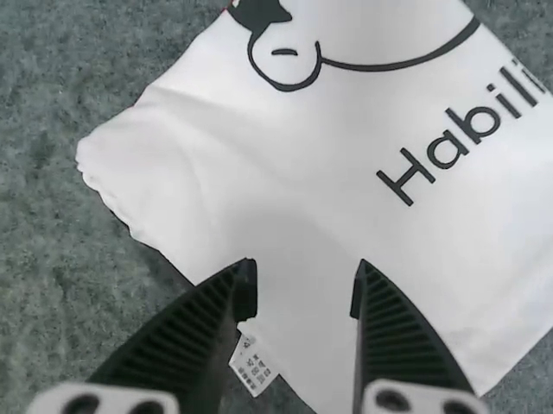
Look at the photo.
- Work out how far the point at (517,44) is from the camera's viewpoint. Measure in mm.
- Approximately 236 mm.
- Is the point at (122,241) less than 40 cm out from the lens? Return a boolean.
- True
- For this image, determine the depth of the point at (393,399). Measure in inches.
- Around 2.9 in.
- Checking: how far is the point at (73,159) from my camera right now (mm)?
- I'd estimate 209 mm.
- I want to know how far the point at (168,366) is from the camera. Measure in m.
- It's roughly 0.086 m from the lens.
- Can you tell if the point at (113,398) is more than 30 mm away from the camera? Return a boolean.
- True
